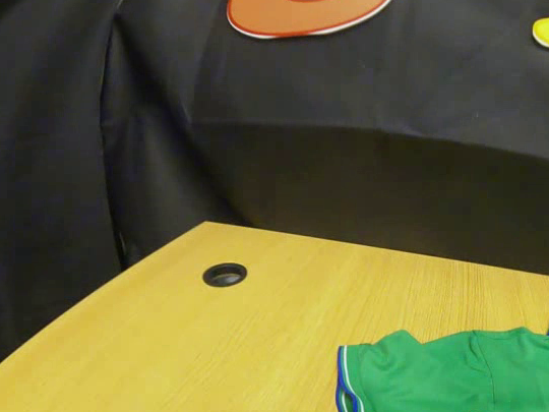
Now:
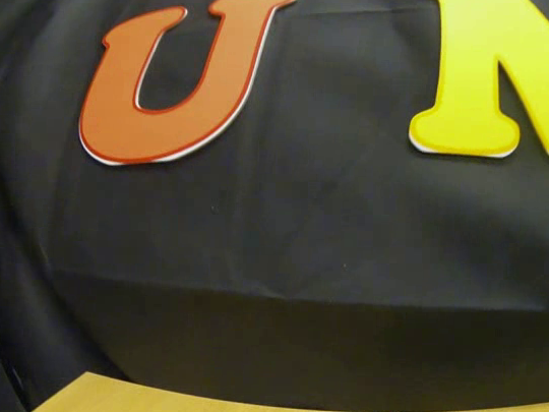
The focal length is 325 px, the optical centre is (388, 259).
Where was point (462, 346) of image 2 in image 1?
out of view
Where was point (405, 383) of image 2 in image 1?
[507, 239]
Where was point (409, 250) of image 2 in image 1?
[531, 116]
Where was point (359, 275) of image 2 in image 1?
[489, 129]
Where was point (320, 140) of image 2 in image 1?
[463, 26]
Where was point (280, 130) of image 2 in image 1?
[429, 15]
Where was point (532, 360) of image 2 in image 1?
out of view
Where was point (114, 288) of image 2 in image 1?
[250, 138]
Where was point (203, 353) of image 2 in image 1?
[333, 195]
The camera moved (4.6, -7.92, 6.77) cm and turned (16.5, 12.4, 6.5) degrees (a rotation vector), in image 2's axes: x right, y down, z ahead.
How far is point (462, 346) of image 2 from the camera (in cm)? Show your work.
In image 1: out of view, so can't triangulate
Depth: about 30.0 cm
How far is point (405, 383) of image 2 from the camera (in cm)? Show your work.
In image 1: (507, 239)
Lens distortion: too large to triangulate
Depth: about 31.0 cm
